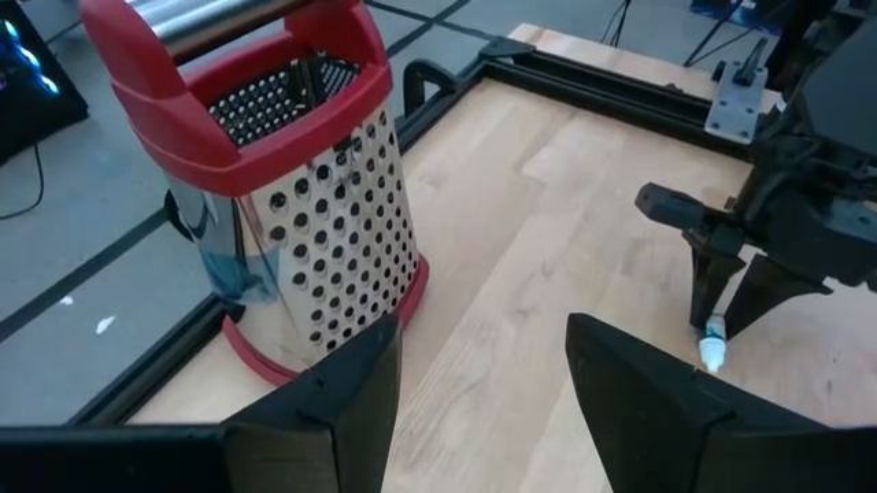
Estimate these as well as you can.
What depth would a depth sensor at the camera report for the small white bottle?
Answer: 0.339 metres
Shift the hand to face the small white bottle: how much over and up or down?
Answer: right 0.199 metres / down 0.125 metres
